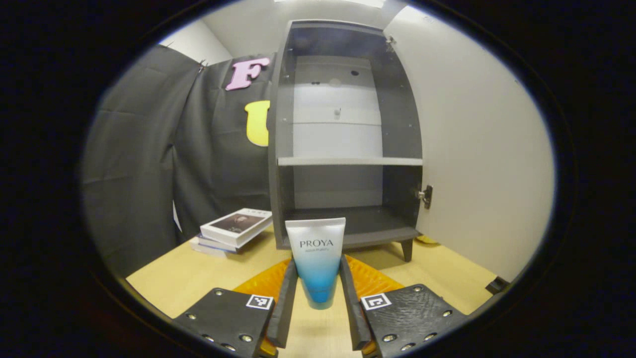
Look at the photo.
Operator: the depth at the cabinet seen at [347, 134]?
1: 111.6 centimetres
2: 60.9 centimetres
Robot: 2
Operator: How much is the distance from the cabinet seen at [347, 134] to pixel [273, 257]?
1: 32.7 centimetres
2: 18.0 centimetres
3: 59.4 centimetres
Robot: 3
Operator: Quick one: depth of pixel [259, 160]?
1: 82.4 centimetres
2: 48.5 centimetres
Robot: 1
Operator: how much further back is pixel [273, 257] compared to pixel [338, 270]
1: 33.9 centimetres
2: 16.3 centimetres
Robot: 1
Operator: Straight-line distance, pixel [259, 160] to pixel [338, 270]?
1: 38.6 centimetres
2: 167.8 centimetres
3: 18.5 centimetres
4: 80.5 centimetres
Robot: 4
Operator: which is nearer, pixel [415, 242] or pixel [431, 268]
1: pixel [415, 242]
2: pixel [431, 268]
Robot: 2
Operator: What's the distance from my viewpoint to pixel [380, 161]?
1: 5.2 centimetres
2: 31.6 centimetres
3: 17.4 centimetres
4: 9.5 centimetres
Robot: 2
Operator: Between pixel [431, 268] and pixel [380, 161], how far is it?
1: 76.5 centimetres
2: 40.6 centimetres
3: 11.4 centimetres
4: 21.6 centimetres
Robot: 2
